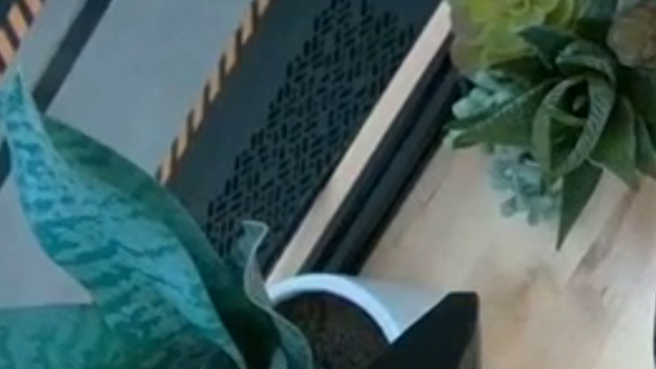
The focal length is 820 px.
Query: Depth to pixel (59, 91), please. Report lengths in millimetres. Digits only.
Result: 1913
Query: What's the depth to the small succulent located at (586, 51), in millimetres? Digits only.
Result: 269
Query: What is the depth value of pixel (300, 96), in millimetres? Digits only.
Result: 816
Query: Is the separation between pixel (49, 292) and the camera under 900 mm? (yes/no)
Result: no
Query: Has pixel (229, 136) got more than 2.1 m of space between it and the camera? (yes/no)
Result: no
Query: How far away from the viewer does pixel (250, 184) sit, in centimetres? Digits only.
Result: 83.3
